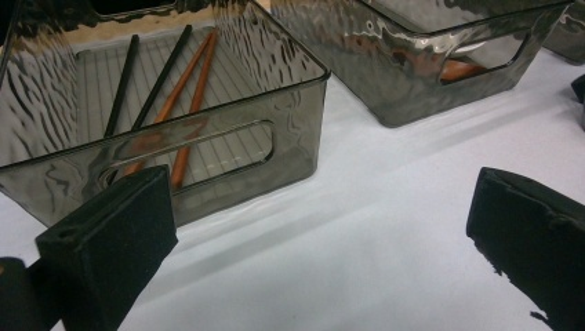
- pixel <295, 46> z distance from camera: 17.7 cm
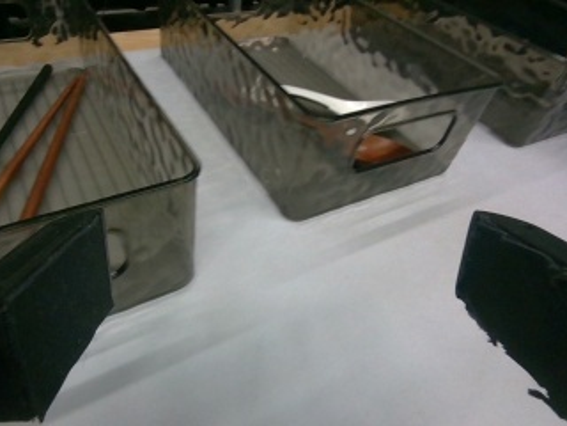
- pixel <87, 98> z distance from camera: 30.1 cm
